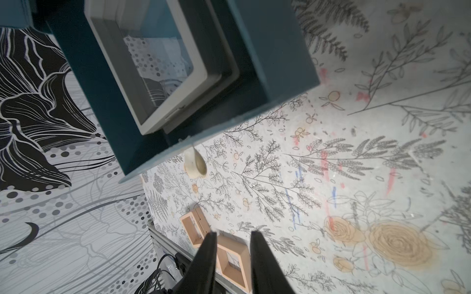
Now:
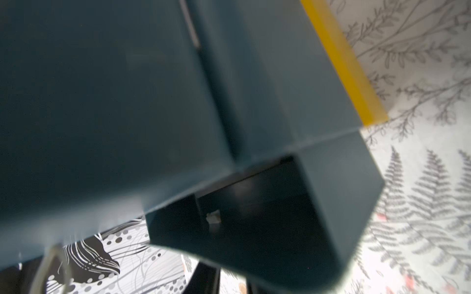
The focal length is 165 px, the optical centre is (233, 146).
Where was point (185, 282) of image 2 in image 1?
[146, 199]
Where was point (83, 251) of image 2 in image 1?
[20, 161]
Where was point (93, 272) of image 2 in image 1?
[38, 182]
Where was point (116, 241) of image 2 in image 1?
[62, 155]
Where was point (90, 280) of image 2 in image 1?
[36, 189]
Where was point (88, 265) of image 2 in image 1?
[30, 175]
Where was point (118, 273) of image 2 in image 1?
[69, 185]
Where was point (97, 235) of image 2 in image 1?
[36, 146]
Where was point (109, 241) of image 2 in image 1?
[53, 154]
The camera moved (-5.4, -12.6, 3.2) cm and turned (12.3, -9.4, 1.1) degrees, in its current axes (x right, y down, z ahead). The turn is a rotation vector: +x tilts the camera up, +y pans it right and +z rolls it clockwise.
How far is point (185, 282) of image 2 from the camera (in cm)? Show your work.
In image 1: (146, 199)
Lens distortion: small, but non-square pixels can throw off triangulation
Depth ~ 59.6 cm
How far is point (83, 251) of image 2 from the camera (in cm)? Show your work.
In image 1: (20, 161)
Lens distortion: small, but non-square pixels can throw off triangulation
Depth ~ 44.5 cm
